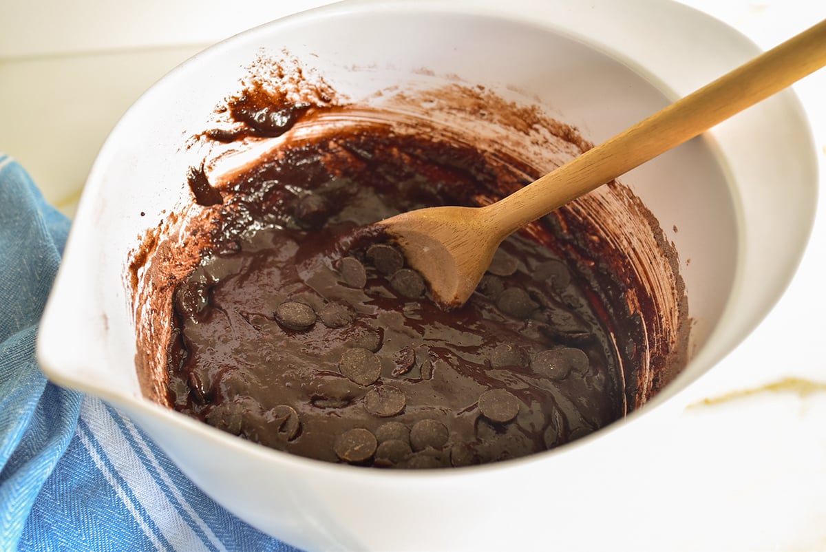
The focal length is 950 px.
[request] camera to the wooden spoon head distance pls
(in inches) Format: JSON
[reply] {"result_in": 14.1}
